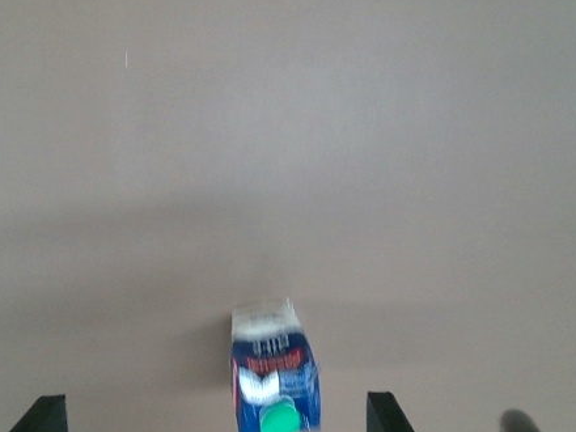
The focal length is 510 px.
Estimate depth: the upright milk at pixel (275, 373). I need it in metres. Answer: 0.423 metres
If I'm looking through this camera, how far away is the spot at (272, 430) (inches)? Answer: 16.3 inches
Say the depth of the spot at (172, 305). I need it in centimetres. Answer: 59.5 centimetres
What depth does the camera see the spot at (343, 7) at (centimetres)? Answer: 57.9 centimetres
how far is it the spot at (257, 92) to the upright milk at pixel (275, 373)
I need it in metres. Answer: 0.315 metres
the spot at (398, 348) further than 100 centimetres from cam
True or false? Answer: False
